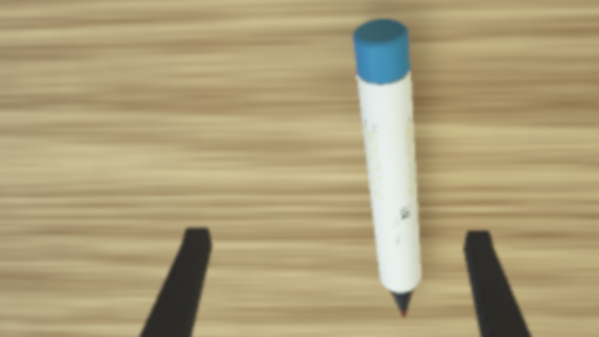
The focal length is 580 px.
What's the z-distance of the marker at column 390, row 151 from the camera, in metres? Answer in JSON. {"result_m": 0.195}
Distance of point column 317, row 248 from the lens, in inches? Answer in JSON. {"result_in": 10.2}
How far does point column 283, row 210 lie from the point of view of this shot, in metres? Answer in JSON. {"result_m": 0.244}
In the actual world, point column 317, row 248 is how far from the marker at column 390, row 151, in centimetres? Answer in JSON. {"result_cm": 7.8}
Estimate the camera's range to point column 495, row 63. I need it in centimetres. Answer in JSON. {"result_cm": 18.7}
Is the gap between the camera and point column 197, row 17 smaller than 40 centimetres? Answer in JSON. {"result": true}
